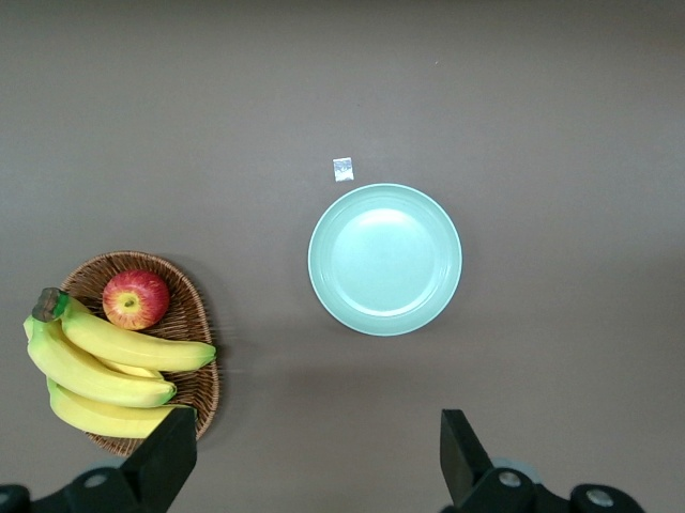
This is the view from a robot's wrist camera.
In image coordinates, the gripper lies on the following side of the wicker basket at (184, 323): right.
As seen in the photo, from the plate at (383, 245) the gripper is off to the left.
Which way the wicker basket at (184, 323) moves to reach the small pale scrap, left or right in the image: right.
Toward the wicker basket at (184, 323), the small pale scrap must move in the image in this vertical direction: down.
